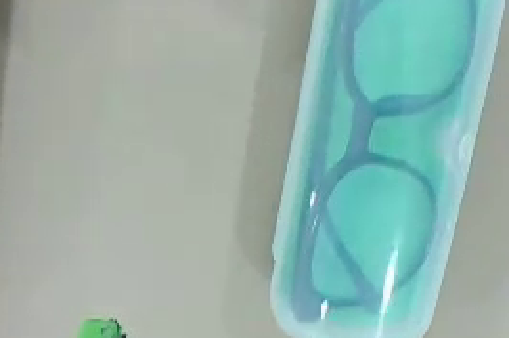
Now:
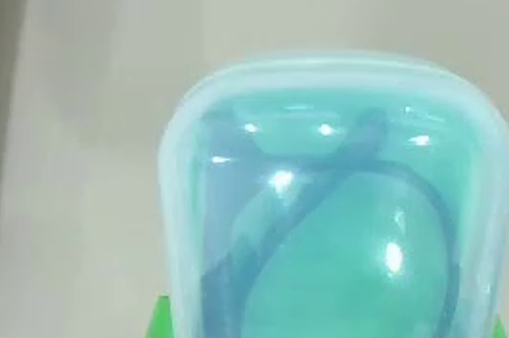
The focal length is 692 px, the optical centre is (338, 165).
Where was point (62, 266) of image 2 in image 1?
[75, 277]
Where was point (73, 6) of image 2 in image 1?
out of view
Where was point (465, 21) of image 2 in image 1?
out of view
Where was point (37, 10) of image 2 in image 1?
out of view
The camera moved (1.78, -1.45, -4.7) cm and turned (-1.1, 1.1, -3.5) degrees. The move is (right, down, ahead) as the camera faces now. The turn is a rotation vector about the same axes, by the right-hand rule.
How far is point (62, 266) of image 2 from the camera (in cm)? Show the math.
Match in image 1: (75, 277)
Lens distortion: too large to triangulate
Depth by eye ≈ 30.8 cm
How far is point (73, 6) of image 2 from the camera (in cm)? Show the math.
Match in image 1: out of view, so can't triangulate
Depth by eye ≈ 27.6 cm
